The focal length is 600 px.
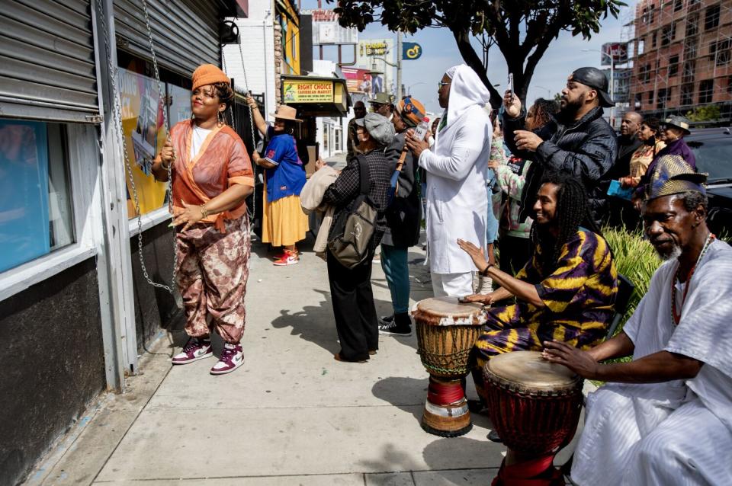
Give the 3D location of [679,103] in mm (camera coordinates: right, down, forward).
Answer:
(35010, -15612, 66500)

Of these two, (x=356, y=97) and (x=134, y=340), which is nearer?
(x=134, y=340)

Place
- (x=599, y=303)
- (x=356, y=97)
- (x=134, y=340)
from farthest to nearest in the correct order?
1. (x=356, y=97)
2. (x=134, y=340)
3. (x=599, y=303)

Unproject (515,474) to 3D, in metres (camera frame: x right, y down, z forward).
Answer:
(0.66, 1.02, 2.62)

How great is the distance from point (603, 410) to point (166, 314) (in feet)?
13.1

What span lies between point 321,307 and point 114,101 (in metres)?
2.97

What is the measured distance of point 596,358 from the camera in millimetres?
2631

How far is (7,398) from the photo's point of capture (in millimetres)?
2734

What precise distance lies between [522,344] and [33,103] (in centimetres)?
276

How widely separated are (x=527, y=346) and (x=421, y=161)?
1.58 meters

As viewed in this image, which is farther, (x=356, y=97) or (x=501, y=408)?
(x=356, y=97)

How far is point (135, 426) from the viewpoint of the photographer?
3502mm

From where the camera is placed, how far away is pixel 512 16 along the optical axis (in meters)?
8.80

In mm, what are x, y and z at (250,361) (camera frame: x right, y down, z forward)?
(-893, 917, 4609)

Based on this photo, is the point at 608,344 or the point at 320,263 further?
the point at 320,263

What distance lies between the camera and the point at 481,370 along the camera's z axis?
3357mm

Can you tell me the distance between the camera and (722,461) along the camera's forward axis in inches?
79.4

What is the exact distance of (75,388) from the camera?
3.40m

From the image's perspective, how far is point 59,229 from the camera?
11.4ft

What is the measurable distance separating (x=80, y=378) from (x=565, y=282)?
9.08ft

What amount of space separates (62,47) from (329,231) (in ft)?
6.70

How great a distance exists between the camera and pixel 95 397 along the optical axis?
3701 mm

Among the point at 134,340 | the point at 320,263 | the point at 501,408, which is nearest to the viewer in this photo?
the point at 501,408
